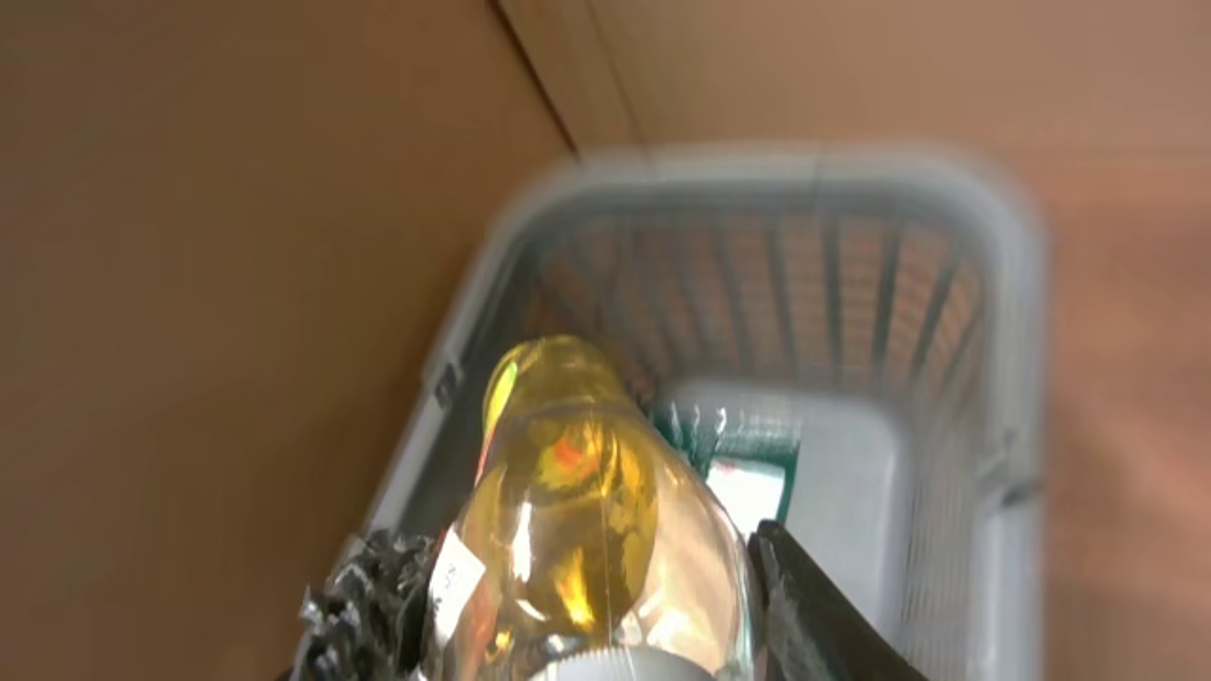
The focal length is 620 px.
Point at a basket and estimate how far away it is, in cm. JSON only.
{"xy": [805, 290], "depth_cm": 41.4}
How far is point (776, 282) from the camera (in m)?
0.42
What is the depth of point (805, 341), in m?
0.47
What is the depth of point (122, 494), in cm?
28.3
